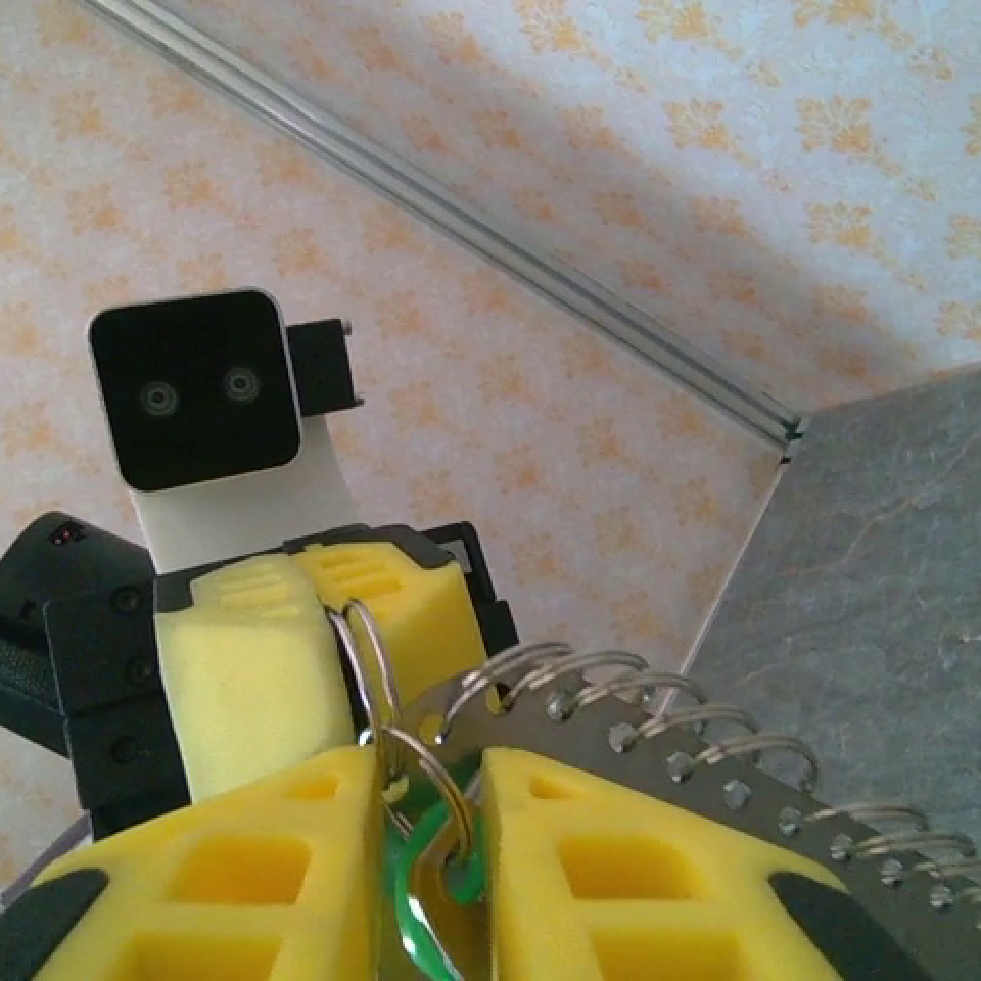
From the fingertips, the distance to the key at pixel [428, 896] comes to 1.2 centimetres.
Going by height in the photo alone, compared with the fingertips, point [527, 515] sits higher.
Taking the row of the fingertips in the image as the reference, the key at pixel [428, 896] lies below it.
